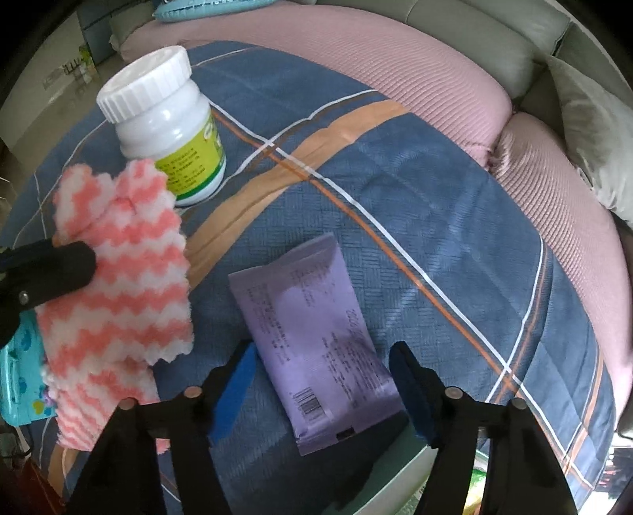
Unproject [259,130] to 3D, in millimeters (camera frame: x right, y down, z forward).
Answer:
(-46, -115, 158)

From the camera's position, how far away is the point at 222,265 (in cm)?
12.9

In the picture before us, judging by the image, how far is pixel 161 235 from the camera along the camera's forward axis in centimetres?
8.3

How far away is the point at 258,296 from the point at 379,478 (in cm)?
11.1

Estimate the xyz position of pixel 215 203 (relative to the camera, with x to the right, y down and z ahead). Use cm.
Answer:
(-6.6, -4.8, 13.8)

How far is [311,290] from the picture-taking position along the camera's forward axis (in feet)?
0.39

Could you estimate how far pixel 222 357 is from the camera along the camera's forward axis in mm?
116

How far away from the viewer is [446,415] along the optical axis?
65mm

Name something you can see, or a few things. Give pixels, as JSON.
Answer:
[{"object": "cushions", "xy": [356, 52]}]

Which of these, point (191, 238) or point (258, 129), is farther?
point (258, 129)

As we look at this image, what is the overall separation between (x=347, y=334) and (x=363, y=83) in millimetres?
255

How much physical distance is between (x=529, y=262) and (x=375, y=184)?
15.2 cm

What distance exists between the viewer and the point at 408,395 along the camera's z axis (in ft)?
0.28

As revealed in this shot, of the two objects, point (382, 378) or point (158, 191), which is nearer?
point (158, 191)

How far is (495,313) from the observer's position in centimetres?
13.5

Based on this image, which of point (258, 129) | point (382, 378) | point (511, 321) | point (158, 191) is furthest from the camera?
point (258, 129)

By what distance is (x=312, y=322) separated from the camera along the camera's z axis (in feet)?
0.38
